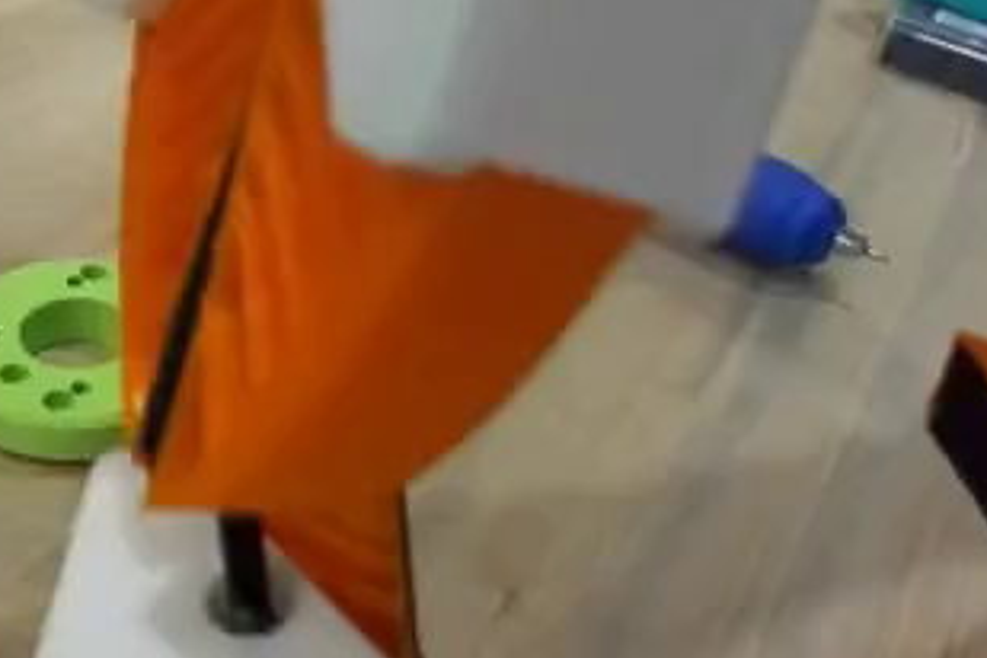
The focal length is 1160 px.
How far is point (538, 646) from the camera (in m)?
0.35
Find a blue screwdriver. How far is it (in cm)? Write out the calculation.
Position in the image: (790, 231)
Endpoints: (792, 267), (829, 189)
Size in pixels = √((829 − 792)² + (267 − 189)²) = 86 px
True size ≈ 3.8 cm
Depth = focal length × true size / size in pixels = 1160 × 3.8 / 86 = 51.3 cm
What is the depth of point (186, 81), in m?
0.16
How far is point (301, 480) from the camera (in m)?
0.13
